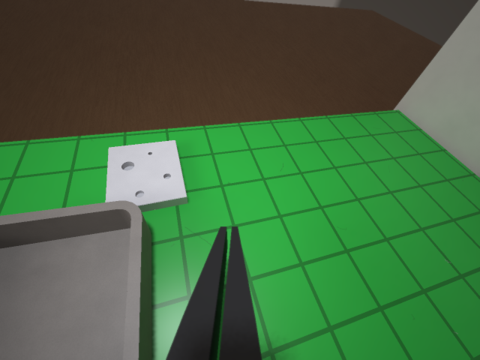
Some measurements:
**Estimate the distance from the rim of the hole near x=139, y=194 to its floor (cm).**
0.4

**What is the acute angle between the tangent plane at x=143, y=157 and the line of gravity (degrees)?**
90

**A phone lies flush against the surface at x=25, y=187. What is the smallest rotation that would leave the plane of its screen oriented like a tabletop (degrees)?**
0

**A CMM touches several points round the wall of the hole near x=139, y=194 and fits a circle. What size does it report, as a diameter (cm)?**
0.8

